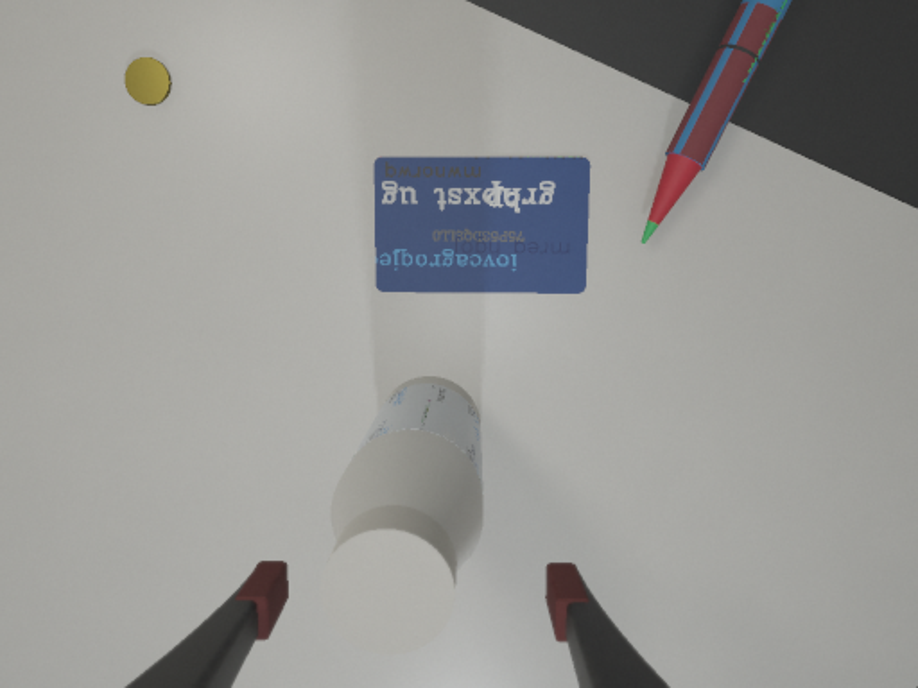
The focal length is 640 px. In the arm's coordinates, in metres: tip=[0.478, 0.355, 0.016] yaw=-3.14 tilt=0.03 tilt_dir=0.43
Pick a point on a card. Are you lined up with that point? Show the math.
Card: pixel (481, 224)
Where the gripper would land: (428, 513)
Offset right in the picture ~ 0.016 m
Offset up in the picture ~ 0.089 m
Picture right, in the arm's axes = (cos(yaw), sin(yaw)) = (cos(-3.14), sin(-3.14)) = (-1.000, -0.002)
Picture up, in the arm's axes = (-sin(yaw), cos(yaw)) = (0.002, -1.000)
Move = offset right * picture right + offset up * picture up = 0.016 * (-1.000, -0.002) + 0.089 * (0.002, -1.000) = (-0.016, -0.089) m
Target = tip + move = (0.478, 0.355) + (-0.016, -0.089) = (0.462, 0.266) m
Length of the move = sqrt((-0.016)**2 + (-0.089)**2) = 0.090 m
Lined up (within 0.02 m)? 0.090 >= 0.02, so no
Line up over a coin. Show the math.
Coin: pixel (147, 81)
Where the gripper would land: (428, 513)
Offset right in the picture ~ -0.116 m
Offset up in the picture ~ 0.144 m
Picture right, in the arm's axes = (cos(yaw), sin(yaw)) = (cos(-3.14), sin(-3.14)) = (-1.000, -0.002)
Picture up, in the arm's axes = (-sin(yaw), cos(yaw)) = (0.002, -1.000)
Move = offset right * picture right + offset up * picture up = -0.116 * (-1.000, -0.002) + 0.144 * (0.002, -1.000) = (0.116, -0.144) m
Target = tip + move = (0.478, 0.355) + (0.116, -0.144) = (0.594, 0.211) m
Length of the move = sqrt(0.116**2 + (-0.144)**2) = 0.185 m
Lined up to begin with (within 0.02 m)? 0.185 >= 0.02, so no
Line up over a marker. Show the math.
Marker: pixel (716, 101)
Where the gripper would land: (428, 513)
Offset right in the picture ~ 0.101 m
Offset up in the picture ~ 0.134 m
Picture right, in the arm's axes = (cos(yaw), sin(yaw)) = (cos(-3.14), sin(-3.14)) = (-1.000, -0.002)
Picture up, in the arm's axes = (-sin(yaw), cos(yaw)) = (0.002, -1.000)
Move = offset right * picture right + offset up * picture up = 0.101 * (-1.000, -0.002) + 0.134 * (0.002, -1.000) = (-0.101, -0.134) m
Target = tip + move = (0.478, 0.355) + (-0.101, -0.134) = (0.377, 0.221) m
Length of the move = sqrt((-0.101)**2 + (-0.134)**2) = 0.168 m
Lined up to begin with (within 0.02 m)? 0.168 >= 0.02, so no
